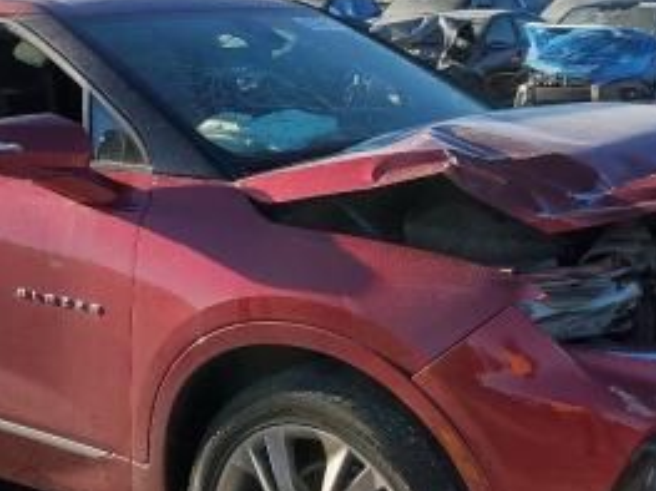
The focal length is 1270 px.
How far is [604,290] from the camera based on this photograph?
2839 mm

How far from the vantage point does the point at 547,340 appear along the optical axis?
273 cm

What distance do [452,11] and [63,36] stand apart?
1649 cm

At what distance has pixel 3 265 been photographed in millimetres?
3524

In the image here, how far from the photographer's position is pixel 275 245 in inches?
120

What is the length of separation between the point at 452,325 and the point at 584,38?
1130cm

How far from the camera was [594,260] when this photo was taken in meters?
2.95

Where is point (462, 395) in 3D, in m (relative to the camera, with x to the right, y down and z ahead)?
(0.28, 0.31, 2.75)

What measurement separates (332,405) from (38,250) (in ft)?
3.36

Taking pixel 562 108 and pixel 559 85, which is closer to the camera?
pixel 562 108

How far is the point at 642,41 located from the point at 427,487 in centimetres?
1154

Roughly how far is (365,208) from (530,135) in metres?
0.50

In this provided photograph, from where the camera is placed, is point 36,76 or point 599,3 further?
point 599,3

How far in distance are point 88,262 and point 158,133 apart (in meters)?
0.40

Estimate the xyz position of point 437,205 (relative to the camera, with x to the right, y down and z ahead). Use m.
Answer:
(0.26, -0.10, 3.08)

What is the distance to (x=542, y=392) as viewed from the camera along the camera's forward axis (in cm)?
269

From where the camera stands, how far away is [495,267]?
9.35 ft

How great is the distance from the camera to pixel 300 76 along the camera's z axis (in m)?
4.05

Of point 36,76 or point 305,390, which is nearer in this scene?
point 305,390

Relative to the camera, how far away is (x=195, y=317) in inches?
123

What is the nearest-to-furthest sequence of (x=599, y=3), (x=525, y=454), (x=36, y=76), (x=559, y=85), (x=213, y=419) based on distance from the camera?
(x=525, y=454), (x=213, y=419), (x=36, y=76), (x=559, y=85), (x=599, y=3)

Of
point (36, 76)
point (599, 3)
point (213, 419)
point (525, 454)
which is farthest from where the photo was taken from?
point (599, 3)

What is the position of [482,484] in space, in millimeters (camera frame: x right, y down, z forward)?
(326, 507, 2782)
